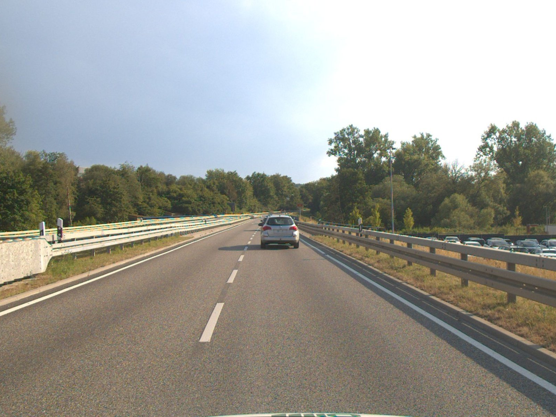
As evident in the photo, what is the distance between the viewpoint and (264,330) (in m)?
7.71

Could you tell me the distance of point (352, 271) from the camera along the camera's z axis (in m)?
16.7

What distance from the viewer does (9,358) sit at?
613cm

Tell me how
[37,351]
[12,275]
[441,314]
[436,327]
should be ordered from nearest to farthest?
[37,351] → [436,327] → [441,314] → [12,275]

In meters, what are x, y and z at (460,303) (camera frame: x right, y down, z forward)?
(3.06, 1.52, 9.39)

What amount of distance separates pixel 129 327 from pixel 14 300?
315 centimetres

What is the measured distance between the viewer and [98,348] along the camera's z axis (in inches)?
264

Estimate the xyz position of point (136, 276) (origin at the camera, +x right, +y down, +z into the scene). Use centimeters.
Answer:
(-381, 175, 1523)

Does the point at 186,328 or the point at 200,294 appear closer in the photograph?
the point at 186,328

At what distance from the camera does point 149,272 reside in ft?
52.6

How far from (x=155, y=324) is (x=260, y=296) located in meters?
3.37

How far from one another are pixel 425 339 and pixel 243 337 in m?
2.34

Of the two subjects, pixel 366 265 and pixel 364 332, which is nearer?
pixel 364 332

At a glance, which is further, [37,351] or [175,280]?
[175,280]

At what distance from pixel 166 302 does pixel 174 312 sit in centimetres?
102

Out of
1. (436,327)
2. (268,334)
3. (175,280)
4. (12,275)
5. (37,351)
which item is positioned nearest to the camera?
(37,351)

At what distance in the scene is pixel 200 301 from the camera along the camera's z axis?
10386 mm

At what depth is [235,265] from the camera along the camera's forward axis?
18.8 meters

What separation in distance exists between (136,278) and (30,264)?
2.88 metres

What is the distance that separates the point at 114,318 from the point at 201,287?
4.08 meters

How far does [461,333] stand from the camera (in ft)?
24.6

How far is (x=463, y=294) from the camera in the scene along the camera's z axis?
33.1 ft

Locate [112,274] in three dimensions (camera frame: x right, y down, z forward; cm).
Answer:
(-457, 173, 1555)
